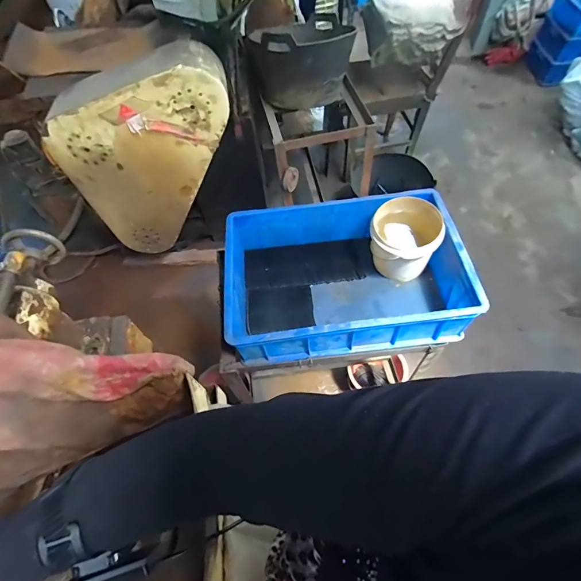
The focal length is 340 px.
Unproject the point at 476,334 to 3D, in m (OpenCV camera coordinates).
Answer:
(0.743, 0.176, 1.366)

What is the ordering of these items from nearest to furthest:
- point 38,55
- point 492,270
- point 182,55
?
1. point 182,55
2. point 38,55
3. point 492,270

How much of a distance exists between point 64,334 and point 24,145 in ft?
4.372

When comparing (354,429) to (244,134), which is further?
(244,134)

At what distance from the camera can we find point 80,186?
3.969 ft

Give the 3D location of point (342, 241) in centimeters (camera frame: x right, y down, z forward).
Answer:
(14.2, -13.2, 93.0)

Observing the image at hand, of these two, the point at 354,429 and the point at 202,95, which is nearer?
the point at 354,429

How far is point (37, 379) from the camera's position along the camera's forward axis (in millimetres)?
472

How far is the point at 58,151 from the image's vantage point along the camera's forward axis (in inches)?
42.58

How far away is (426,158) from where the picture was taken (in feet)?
6.823

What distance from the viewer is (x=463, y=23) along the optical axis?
1309mm

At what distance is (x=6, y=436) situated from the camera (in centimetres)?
43.6

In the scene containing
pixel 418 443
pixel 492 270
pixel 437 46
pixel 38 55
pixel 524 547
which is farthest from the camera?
pixel 492 270

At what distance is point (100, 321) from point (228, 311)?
326 millimetres

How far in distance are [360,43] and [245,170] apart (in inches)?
37.13

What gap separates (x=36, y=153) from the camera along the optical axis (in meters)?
1.580

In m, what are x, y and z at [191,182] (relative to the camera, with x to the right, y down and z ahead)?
(-0.362, -0.393, 1.246)

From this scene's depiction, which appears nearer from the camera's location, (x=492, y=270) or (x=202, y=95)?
(x=202, y=95)

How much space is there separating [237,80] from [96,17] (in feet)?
2.326

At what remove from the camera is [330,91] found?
1234 millimetres

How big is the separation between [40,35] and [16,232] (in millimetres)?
846

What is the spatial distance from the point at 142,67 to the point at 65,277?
1.168 metres

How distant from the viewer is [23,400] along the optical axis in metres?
0.477
